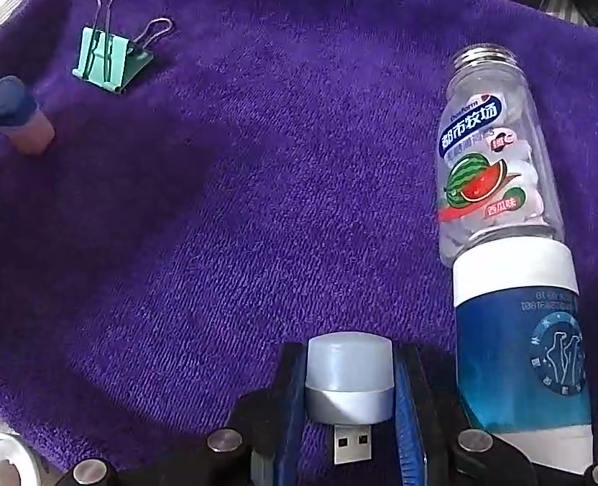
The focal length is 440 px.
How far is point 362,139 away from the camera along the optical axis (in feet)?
0.530

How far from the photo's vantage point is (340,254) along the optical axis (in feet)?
0.465

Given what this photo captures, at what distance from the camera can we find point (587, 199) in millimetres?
139

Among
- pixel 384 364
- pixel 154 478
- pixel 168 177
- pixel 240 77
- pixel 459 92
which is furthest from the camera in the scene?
pixel 240 77

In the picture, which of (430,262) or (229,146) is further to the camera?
(229,146)

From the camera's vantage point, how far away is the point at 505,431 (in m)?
0.085

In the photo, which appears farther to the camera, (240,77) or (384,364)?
(240,77)

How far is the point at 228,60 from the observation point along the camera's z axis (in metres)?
0.190

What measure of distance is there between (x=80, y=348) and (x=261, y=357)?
0.065 m

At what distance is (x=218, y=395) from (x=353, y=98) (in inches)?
4.82

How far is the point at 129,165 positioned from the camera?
0.169m

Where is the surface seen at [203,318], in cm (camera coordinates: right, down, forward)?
(-3.1, 2.4, 13.8)

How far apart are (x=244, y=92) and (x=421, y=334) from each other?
121 millimetres

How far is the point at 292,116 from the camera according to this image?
0.170m

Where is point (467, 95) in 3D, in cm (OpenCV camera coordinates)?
(5.5, -4.9, 13.3)

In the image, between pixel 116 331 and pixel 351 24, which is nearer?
pixel 116 331

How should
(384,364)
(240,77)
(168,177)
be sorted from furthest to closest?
(240,77) > (168,177) > (384,364)

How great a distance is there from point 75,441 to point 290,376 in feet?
0.193

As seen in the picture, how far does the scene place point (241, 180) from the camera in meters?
0.159

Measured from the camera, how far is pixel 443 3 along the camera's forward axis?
15.7 cm

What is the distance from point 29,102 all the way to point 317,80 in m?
0.127

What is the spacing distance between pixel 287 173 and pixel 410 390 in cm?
9.2

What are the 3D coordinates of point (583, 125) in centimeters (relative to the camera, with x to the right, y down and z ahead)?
(11.4, -4.9, 14.8)
